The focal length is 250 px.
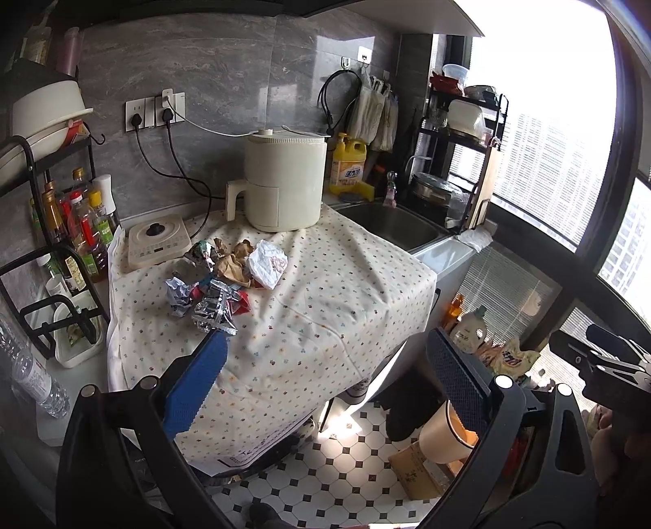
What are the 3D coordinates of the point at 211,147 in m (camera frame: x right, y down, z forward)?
(-0.338, -0.339, 0.639)

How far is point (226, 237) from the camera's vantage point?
61.9 centimetres

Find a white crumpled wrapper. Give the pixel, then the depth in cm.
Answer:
(267, 264), 48.4 cm

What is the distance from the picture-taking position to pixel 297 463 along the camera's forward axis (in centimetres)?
86.2

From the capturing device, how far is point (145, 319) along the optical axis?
36.7 cm

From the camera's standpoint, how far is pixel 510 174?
30.57 inches

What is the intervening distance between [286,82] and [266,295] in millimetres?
670

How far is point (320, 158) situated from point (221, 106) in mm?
347

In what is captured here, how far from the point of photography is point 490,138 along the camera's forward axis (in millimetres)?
644

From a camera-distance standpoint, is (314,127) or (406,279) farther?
(314,127)

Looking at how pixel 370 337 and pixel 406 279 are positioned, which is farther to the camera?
pixel 406 279

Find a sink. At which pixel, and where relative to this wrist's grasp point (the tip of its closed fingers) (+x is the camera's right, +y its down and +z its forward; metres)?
(391, 224), offset (0.265, -0.179, 0.841)

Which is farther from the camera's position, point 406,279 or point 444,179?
point 444,179

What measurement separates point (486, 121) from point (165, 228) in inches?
45.19

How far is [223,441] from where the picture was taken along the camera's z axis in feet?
1.051

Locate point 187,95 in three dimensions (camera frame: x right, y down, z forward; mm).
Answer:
(-380, -456, 502)

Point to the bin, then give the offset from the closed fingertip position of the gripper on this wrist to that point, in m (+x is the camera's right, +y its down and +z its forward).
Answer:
[444,436], offset (0.322, 0.439, 0.365)

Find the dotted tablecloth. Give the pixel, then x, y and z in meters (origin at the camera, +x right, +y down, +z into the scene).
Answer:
[326,293], at (0.002, 0.065, 0.492)

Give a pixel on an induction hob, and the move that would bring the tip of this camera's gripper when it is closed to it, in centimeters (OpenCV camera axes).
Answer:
(157, 242), offset (-41.8, -7.9, 39.3)

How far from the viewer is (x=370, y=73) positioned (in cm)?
79.6

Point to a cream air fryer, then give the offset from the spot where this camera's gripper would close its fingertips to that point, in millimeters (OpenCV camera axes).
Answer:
(285, 183), offset (-96, -222, 455)

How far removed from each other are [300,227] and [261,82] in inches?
18.84

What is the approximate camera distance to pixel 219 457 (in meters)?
0.336
